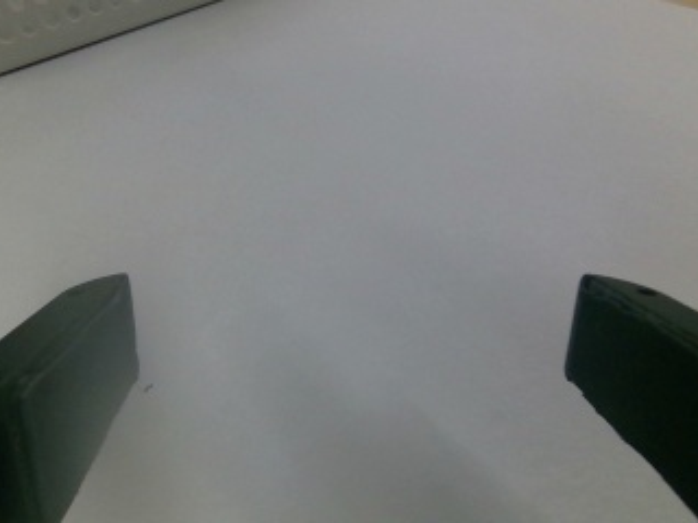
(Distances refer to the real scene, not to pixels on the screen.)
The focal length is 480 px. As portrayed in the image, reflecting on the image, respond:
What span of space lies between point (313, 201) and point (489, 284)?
0.266 ft

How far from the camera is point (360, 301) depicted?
0.173m

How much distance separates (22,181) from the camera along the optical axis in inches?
8.57

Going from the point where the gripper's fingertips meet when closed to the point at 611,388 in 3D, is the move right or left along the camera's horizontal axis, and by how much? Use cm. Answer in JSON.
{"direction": "right", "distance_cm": 4.7}

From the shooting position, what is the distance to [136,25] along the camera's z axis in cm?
32.6

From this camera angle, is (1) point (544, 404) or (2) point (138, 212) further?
(2) point (138, 212)

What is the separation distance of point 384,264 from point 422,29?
209mm

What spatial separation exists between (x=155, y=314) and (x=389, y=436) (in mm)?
92

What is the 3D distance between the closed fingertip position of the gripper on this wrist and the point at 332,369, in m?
0.051

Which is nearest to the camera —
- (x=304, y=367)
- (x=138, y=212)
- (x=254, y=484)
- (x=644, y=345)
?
(x=644, y=345)

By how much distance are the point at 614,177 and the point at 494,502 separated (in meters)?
0.154

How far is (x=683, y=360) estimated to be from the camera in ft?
0.234

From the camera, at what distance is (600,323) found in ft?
0.285

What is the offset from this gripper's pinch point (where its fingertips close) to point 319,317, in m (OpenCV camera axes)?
(-0.009, 0.013, 0.056)

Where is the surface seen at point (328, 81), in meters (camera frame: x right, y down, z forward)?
(-0.013, -0.105, 0.277)

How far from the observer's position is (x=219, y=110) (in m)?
0.257

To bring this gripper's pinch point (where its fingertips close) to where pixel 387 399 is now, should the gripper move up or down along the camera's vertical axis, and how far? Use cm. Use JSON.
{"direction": "down", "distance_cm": 3.6}

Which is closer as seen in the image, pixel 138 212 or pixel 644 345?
pixel 644 345

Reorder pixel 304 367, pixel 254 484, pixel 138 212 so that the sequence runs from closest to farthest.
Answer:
pixel 254 484, pixel 304 367, pixel 138 212

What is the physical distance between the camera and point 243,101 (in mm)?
264

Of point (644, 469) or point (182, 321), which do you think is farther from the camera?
point (182, 321)

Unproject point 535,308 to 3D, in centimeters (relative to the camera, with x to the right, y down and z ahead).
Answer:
(6.4, 1.6, 17.1)

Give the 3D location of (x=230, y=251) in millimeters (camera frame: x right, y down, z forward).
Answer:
(-48, -4, 189)

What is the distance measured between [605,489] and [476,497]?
34 millimetres

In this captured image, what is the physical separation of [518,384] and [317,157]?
0.442 feet

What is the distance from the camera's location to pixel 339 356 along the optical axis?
0.158m

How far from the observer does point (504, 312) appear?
0.170 meters
